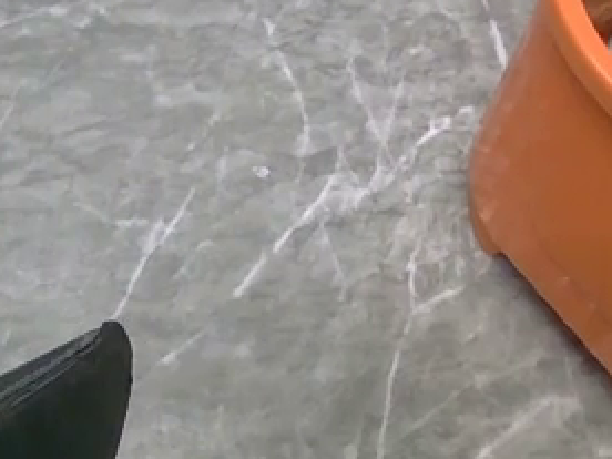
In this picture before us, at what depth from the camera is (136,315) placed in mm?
389

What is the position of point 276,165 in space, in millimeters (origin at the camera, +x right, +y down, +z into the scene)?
(-14, -31, 433)

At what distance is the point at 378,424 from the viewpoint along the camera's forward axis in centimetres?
38.2

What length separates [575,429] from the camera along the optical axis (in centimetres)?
39.5

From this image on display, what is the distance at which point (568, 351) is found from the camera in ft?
1.353

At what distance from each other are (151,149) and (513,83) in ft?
0.585

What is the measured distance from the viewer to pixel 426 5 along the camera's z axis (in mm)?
494

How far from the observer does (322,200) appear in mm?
428

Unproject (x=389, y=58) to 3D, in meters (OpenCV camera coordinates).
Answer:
(0.046, -0.093, 0.473)

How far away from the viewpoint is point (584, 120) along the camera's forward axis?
11.89 inches

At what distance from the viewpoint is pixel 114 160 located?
1.379 feet

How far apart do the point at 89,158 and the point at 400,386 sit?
0.179 meters

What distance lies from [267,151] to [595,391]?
19.8 cm

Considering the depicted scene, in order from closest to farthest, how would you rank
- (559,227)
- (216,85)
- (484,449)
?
1. (559,227)
2. (484,449)
3. (216,85)

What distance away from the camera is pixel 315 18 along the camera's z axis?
0.477 meters

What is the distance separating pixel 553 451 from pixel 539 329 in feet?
0.196

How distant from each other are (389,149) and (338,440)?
15.3 cm

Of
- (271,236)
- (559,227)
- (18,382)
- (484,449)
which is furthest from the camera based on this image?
(271,236)

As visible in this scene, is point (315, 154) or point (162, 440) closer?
point (162, 440)

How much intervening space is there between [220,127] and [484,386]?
0.590 feet

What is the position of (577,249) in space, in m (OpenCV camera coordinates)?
(0.111, 0.008, 0.346)

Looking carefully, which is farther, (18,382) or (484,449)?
(484,449)

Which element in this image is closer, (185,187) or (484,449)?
(484,449)
